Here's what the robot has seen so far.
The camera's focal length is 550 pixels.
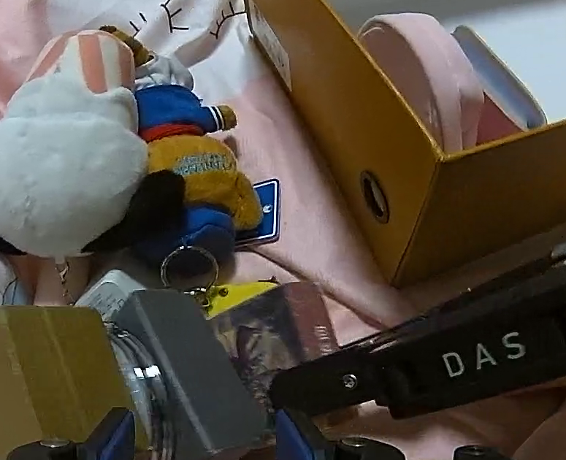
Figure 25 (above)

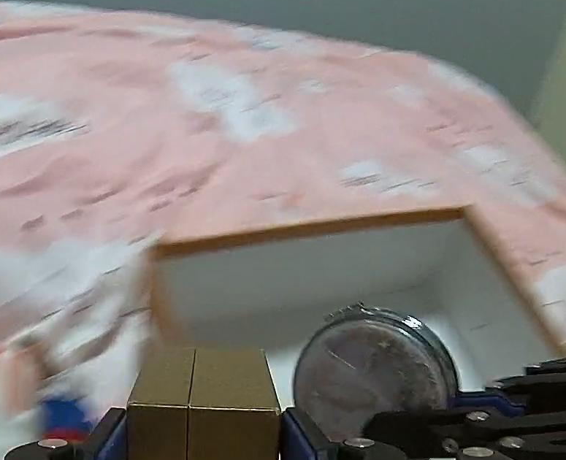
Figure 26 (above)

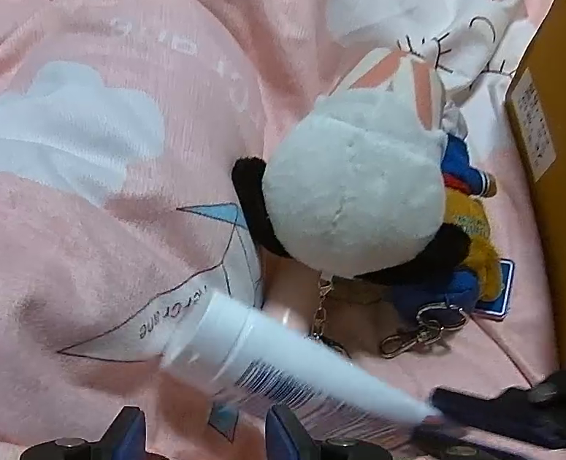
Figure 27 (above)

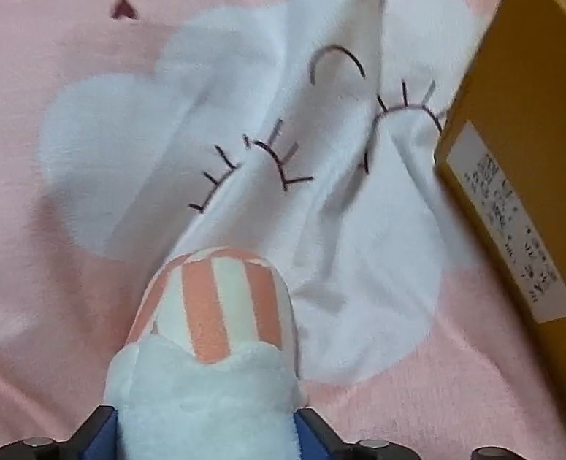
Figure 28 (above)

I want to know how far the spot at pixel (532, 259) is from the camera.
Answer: Maybe 16.7 centimeters.
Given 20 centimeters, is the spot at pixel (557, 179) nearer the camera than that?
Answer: Yes
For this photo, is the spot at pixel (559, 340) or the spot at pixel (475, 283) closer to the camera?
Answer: The spot at pixel (559, 340) is closer to the camera.
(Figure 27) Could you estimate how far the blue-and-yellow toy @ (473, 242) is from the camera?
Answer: That's 28.5 centimeters.
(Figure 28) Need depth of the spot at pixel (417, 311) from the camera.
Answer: Somewhere near 20.3 centimeters.
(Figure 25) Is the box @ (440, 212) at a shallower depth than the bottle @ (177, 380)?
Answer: No
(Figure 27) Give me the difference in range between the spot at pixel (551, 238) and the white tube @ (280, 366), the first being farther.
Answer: 15.1 centimeters, approximately.
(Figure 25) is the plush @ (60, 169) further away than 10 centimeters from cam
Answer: Yes
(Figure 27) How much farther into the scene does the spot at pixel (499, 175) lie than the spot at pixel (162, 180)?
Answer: About 14.0 centimeters further away.
